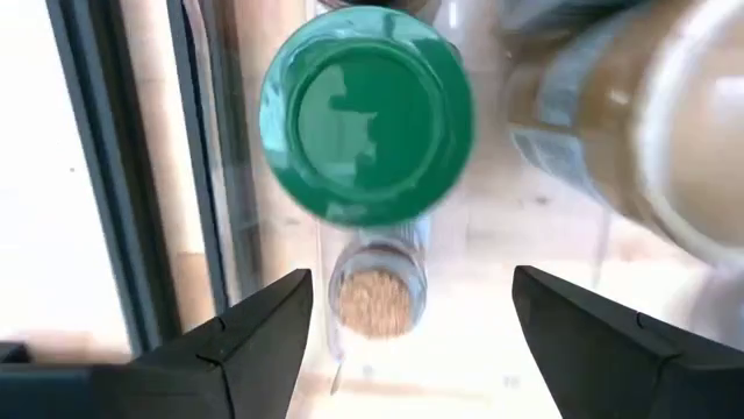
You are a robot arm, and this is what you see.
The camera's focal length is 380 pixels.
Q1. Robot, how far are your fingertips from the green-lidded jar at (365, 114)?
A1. about 0.055 m

